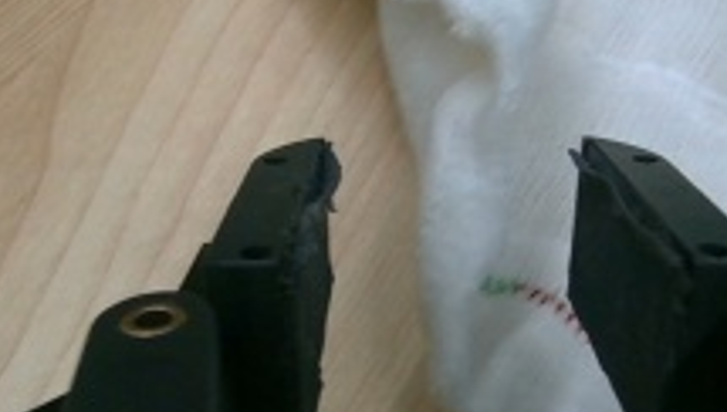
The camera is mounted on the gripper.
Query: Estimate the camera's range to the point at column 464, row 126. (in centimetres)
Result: About 13.5 cm.
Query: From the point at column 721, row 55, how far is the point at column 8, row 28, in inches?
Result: Straight line: 6.4 in.
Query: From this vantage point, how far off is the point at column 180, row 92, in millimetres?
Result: Depth: 163 mm.
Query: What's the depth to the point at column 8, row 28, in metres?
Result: The camera is 0.174 m from the point at column 8, row 28.
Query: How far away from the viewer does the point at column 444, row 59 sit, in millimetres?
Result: The depth is 149 mm.
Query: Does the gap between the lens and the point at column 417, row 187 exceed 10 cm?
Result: yes
